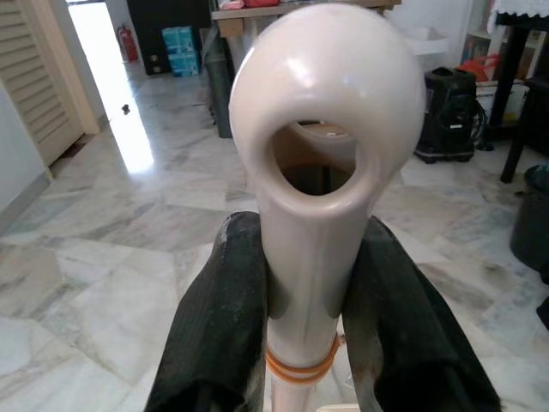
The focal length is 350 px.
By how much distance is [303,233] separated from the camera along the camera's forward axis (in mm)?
64

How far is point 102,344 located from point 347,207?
3.653 ft

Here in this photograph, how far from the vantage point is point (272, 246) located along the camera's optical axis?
7.2 centimetres

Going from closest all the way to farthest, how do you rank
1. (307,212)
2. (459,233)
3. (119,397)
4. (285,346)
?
1. (307,212)
2. (285,346)
3. (119,397)
4. (459,233)

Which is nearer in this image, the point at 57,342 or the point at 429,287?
the point at 429,287

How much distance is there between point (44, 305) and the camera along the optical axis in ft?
3.649

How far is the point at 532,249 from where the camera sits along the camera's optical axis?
41.81 inches

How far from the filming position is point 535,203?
100.1cm

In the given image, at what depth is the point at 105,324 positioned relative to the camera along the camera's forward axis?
1.033m

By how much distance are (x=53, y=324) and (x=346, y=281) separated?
1.237m

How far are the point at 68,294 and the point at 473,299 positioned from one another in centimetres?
125.6

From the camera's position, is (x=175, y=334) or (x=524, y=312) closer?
(x=175, y=334)

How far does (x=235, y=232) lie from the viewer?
0.081 m

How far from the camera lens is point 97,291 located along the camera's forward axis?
1.144m

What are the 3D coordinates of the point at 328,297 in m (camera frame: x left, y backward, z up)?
(-0.011, -0.079, -0.021)

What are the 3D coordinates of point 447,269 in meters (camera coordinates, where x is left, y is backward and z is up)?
(-0.539, -1.112, -0.202)

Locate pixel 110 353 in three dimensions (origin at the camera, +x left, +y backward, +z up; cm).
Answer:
(45.7, -95.4, -40.4)

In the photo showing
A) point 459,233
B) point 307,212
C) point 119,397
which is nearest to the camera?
point 307,212

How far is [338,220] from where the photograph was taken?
0.203 ft

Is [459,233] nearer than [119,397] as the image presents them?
No

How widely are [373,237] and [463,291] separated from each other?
1.114 metres

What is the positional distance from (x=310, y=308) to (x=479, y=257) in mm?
1253

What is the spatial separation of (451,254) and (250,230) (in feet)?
4.065
